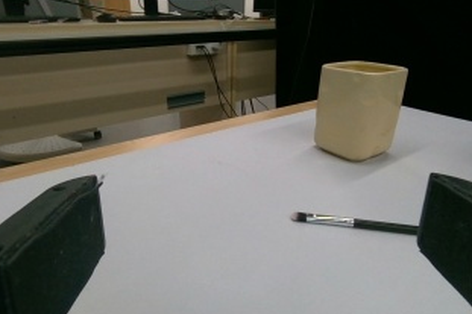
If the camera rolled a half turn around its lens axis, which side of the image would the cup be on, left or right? Left
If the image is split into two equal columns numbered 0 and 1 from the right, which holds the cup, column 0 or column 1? Column 0
